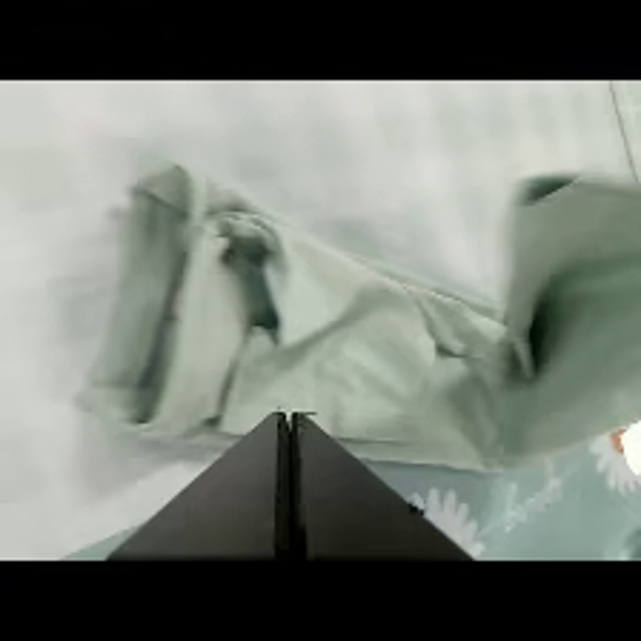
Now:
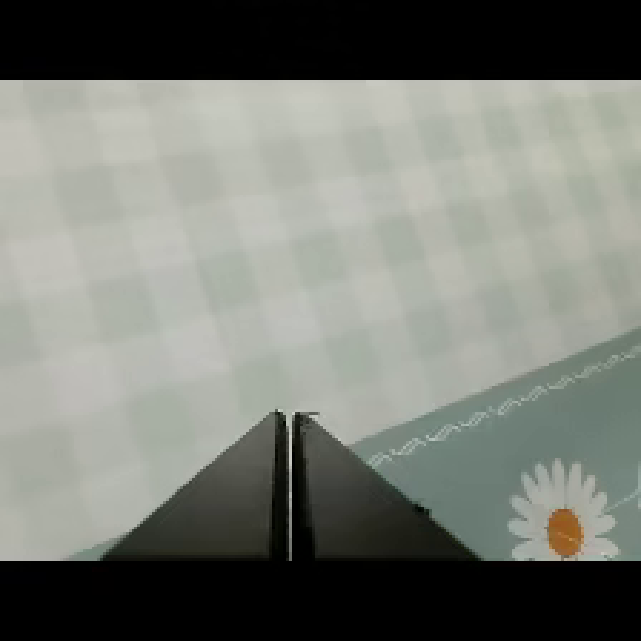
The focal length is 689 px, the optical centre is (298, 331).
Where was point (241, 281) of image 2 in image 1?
[101, 304]
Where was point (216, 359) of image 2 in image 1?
[67, 396]
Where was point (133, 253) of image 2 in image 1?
out of view
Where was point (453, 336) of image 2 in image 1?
[335, 362]
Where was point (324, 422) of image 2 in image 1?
[192, 463]
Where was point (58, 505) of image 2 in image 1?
out of view
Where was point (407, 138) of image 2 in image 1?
[297, 142]
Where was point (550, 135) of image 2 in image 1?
[444, 146]
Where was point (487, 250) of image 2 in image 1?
[375, 268]
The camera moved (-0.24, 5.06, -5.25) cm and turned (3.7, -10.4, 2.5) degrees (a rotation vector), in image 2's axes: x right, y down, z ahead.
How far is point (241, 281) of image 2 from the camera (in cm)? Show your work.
In image 1: (101, 304)
Lens distortion: small
With the camera's turn undone = (101, 304) rotated by (-3.7, 10.4, -2.5) degrees = (231, 354)
Disparity in y = 354 - 281 = 73 px
Pixels from centre = 354 - 331 = 23 px
Depth = (focal length · move down - pixels from centre · move ahead) / disparity = (689 · 5.06 - 23 · (-5.25)) / 73 = (3486.34 - (-120.75)) / 73 = 3607.09 / 73 = 49.4 cm
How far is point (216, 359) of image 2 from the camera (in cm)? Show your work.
In image 1: (67, 396)
Lens distortion: small
With the camera's turn undone = (67, 396) rotated by (-3.7, 10.4, -2.5) degrees = (202, 445)
Disparity in y = 445 - 359 = 86 px
Pixels from centre = 445 - 331 = 114 px
Depth = (focal length · move down - pixels from centre · move ahead) / disparity = (689 · 5.06 - 114 · (-5.25)) / 86 = (3486.34 - (-598.5)) / 86 = 4084.84 / 86 = 47.5 cm
